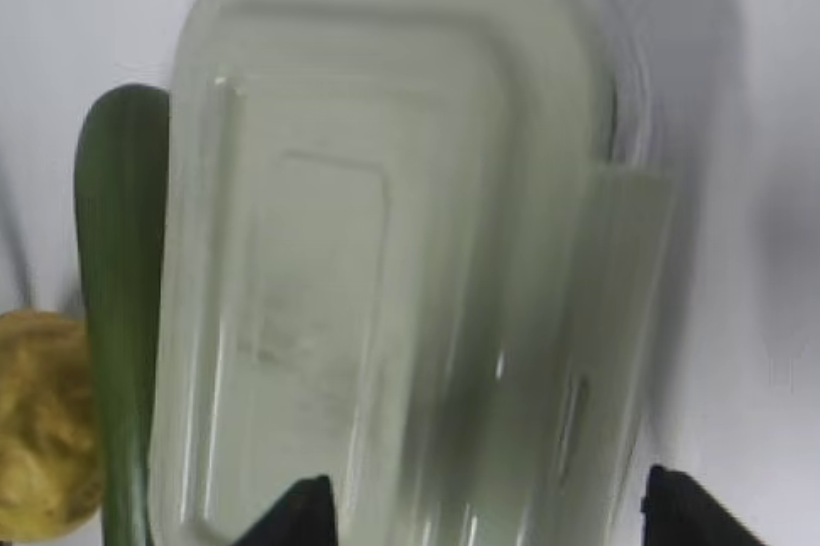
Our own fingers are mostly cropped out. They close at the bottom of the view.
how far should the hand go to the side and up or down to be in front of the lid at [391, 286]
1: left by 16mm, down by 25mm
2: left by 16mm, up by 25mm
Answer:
2
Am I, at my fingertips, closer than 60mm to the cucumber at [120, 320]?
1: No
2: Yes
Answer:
1
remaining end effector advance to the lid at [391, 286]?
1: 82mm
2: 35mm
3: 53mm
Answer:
2
